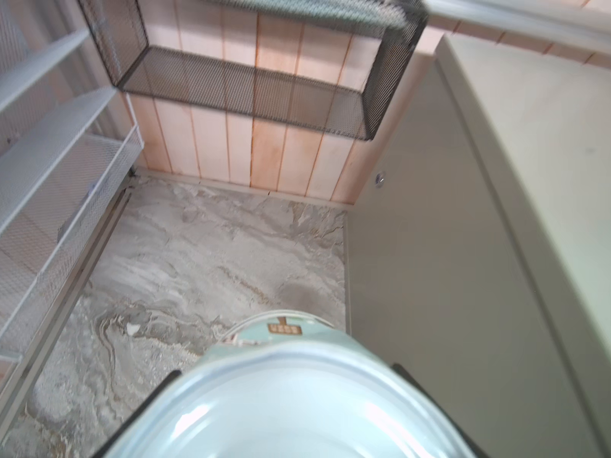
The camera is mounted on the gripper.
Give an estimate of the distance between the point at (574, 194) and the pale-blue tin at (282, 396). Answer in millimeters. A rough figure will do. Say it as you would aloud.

two hundred thirty-four millimetres

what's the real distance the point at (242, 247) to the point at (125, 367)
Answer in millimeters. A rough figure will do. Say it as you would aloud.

two hundred sixty-one millimetres

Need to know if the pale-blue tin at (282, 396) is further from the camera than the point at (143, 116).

no

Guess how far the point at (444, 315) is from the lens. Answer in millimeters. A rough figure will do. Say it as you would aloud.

two hundred forty-two millimetres

